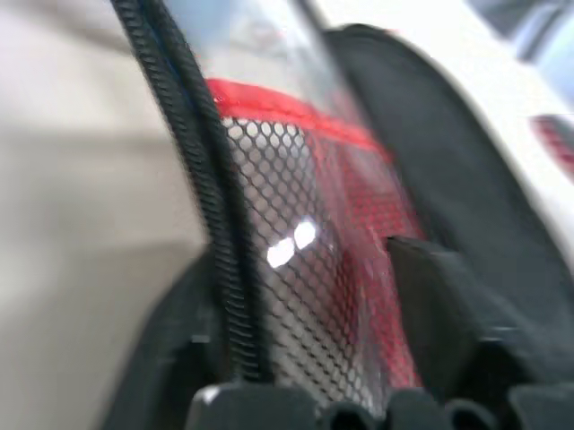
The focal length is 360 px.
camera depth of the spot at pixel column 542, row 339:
0.069 metres
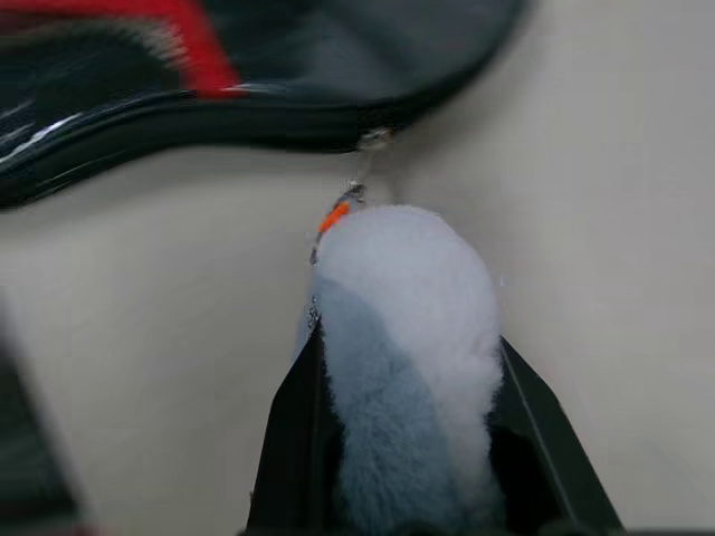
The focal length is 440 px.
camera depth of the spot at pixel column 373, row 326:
0.066 metres
